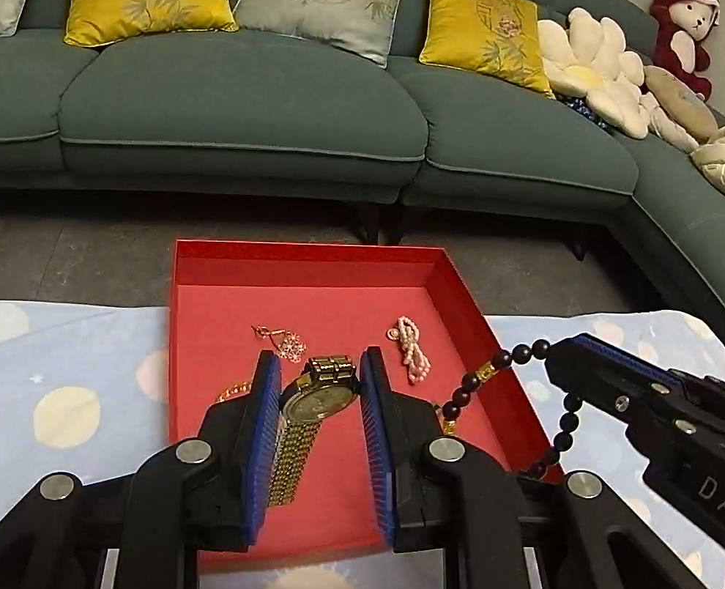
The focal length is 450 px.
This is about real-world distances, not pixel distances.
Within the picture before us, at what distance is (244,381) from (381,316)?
0.138 m

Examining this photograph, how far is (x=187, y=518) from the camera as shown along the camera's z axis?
0.067 metres

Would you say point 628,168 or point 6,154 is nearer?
point 6,154

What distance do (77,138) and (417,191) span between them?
68.7 centimetres

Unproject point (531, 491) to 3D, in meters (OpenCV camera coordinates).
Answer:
(0.032, 0.038, 0.076)

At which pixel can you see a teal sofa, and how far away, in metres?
(234, 113), 0.714 metres

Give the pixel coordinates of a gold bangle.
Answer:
[236,391]

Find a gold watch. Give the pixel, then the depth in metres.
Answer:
(318, 400), 0.124 metres

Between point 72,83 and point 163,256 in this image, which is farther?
point 163,256

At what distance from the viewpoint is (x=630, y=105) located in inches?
50.42

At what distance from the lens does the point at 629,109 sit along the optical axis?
4.038 feet

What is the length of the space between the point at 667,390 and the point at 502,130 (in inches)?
35.96

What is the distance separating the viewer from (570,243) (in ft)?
4.615

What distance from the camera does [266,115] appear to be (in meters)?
0.733

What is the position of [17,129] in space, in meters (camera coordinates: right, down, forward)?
(-0.600, -0.277, 0.584)

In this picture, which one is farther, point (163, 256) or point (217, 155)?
point (163, 256)

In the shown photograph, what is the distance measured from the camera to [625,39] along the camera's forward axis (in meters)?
1.455

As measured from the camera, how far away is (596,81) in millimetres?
1229

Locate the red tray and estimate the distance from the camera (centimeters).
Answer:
(205, 274), 35.9 centimeters

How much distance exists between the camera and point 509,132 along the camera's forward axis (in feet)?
3.033

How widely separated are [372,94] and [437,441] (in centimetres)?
87.7
